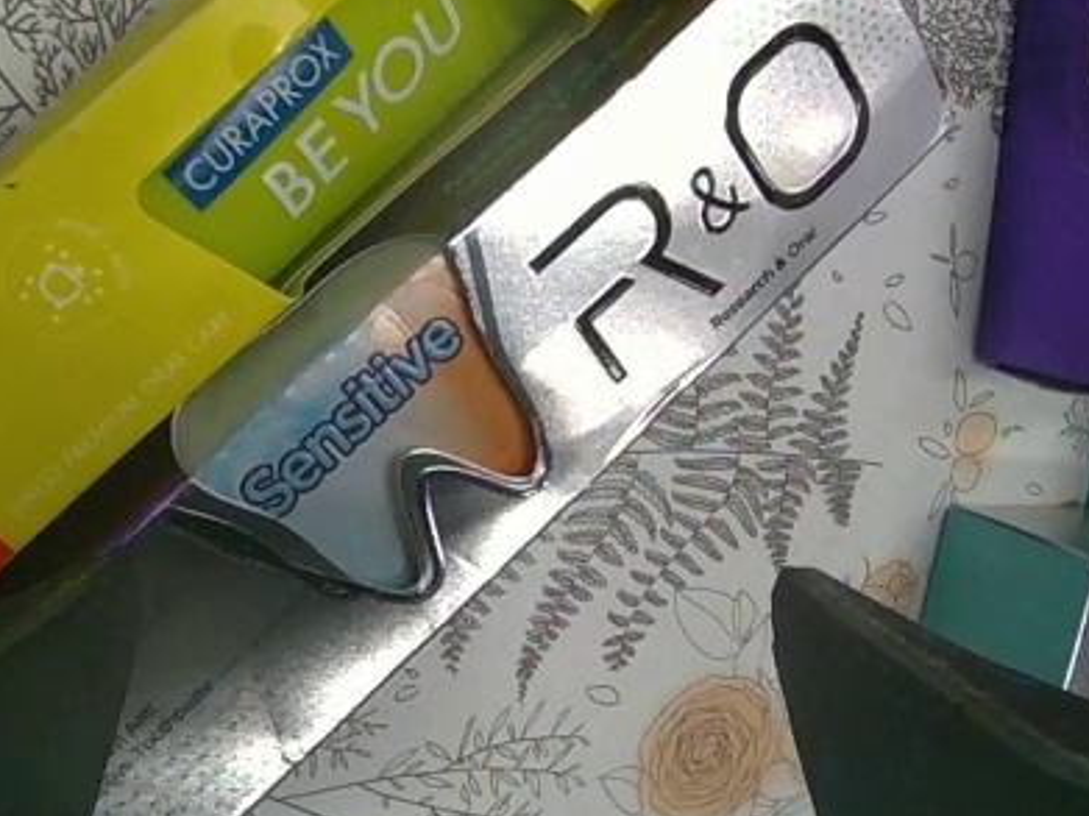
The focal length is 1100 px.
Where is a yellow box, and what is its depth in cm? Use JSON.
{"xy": [132, 243], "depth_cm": 14.4}
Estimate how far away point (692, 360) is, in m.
0.175
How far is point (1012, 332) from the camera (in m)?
0.241
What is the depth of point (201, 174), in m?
0.150
